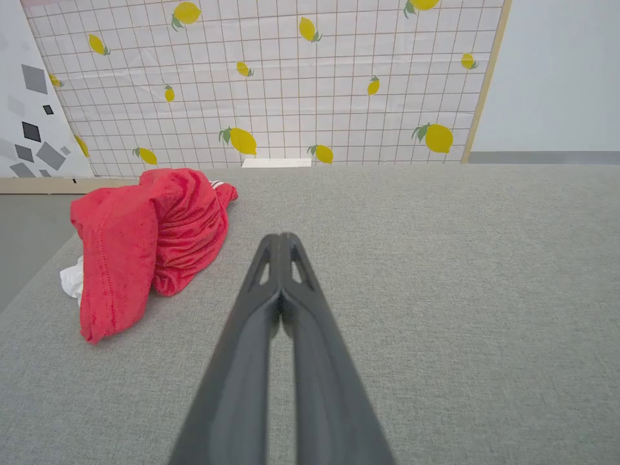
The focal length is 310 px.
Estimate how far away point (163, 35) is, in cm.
83.8
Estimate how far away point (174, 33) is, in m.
0.834
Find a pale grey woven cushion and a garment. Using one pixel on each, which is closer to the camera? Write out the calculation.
Pale grey woven cushion: pixel (499, 268), depth ≈ 28.1 cm
Garment: pixel (152, 225), depth ≈ 25.5 cm
Depths: 25.5 < 28.1
Closer to the camera: garment
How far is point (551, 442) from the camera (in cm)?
17.9
